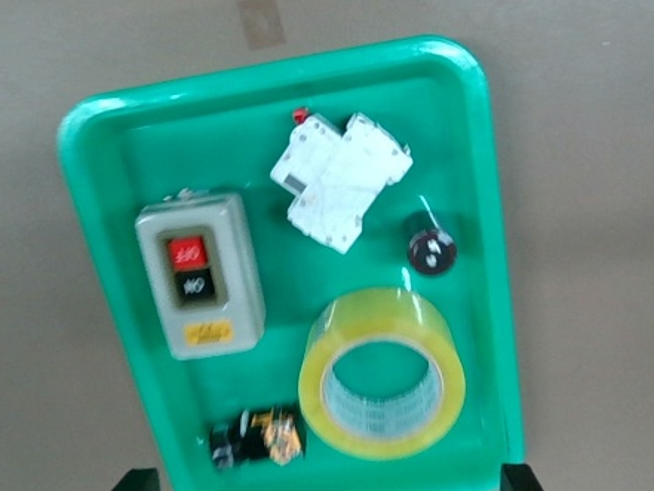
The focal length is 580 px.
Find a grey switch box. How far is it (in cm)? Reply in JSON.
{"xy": [197, 273], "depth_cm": 34.7}
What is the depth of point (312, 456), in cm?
45.4
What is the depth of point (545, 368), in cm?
43.5
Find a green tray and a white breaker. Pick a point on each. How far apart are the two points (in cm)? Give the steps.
Green tray: at (106, 284), depth ≈ 37.0 cm
White breaker: at (338, 178), depth ≈ 34.6 cm
Difference across the image ≈ 16.5 cm
Depth difference = 37.0 - 34.6 = 2.4 cm
Straight-line distance = sqrt(difference across the image^2 + depth difference^2) = sqrt(16.5^2 + 2.4^2) = 16.7 cm
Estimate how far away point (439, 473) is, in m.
0.44
